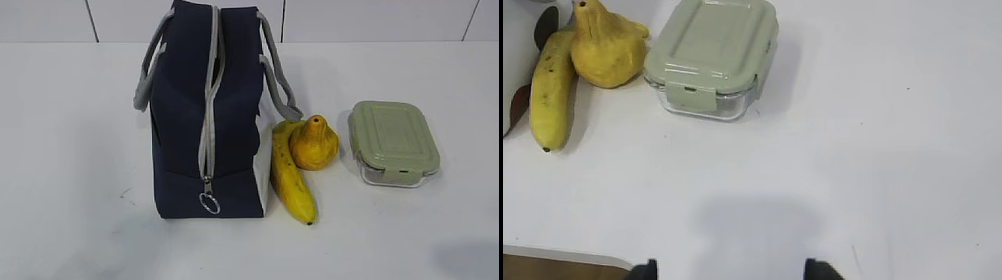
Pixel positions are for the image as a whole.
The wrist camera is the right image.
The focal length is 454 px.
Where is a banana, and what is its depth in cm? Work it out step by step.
Location: (552, 97)
Opposite edges: (532, 85), (572, 89)
Apparent size = sqrt((572 - 532)**2 + (89 - 85)**2) = 40 px
True size ~ 3.7 cm
Depth = focal length * true size / apparent size = 454 * 3.7 / 40 = 42.0 cm
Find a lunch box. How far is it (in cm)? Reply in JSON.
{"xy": [713, 52], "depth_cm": 40.9}
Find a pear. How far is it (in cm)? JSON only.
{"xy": [607, 55], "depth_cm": 43.7}
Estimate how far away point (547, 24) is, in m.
0.463
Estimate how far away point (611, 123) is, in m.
0.446
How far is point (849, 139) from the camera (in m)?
0.423
